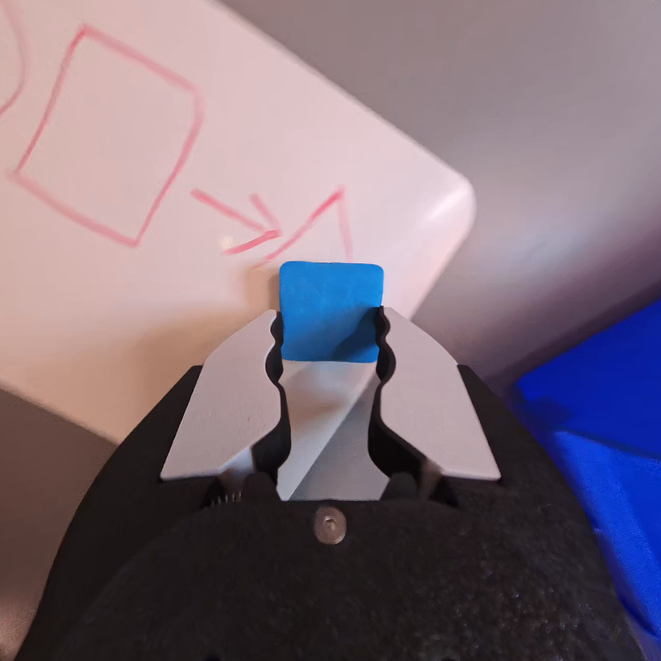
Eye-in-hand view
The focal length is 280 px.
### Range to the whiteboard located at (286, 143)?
0.141m

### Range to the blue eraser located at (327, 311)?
0.134m

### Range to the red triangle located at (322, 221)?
0.148m

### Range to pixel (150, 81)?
0.135m

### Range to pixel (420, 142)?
0.143m

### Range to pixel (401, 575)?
0.044m

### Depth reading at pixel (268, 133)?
0.140m

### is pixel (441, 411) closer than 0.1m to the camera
yes

